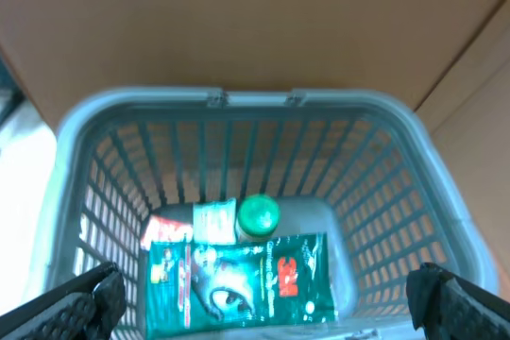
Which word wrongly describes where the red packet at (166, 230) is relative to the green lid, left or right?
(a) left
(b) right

b

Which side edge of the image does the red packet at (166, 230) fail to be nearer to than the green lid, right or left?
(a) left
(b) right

b

